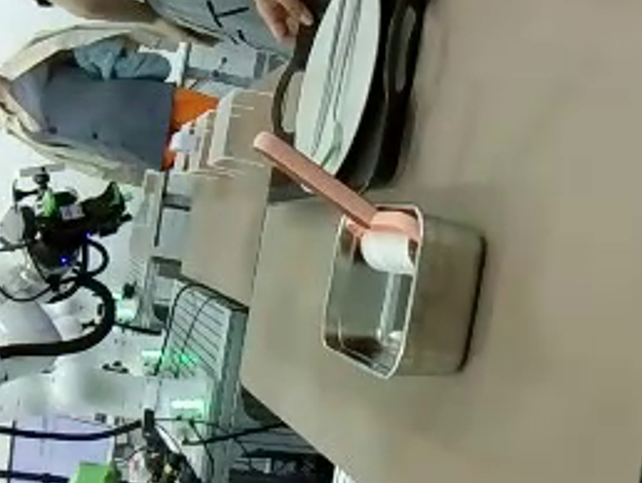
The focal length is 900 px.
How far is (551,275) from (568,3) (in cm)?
18.9

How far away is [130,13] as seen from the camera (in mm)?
1657

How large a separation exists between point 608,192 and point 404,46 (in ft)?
1.270

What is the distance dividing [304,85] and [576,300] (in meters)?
0.670

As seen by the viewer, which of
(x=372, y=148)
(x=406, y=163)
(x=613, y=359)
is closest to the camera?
(x=613, y=359)

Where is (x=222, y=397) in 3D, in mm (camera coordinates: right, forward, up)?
(-248, 2225, -387)

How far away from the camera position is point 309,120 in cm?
107.9

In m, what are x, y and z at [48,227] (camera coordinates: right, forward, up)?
(-0.391, 1.254, 0.020)

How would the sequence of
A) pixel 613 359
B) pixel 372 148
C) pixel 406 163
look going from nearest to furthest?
1. pixel 613 359
2. pixel 406 163
3. pixel 372 148

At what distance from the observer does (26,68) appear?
2.911 m

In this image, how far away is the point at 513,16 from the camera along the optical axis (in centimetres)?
65.9

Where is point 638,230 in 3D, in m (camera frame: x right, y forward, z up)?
(0.174, 0.474, 0.006)

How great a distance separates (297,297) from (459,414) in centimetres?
44.2

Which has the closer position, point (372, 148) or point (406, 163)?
point (406, 163)

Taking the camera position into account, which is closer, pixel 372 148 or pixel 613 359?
pixel 613 359

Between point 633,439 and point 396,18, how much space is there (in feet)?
1.741

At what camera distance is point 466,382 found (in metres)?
0.630

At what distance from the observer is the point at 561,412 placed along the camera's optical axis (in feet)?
1.685

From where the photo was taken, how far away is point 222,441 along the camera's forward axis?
2257 millimetres

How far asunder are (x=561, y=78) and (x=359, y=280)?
27.7 cm

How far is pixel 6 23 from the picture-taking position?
4461 mm

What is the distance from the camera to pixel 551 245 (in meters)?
0.558
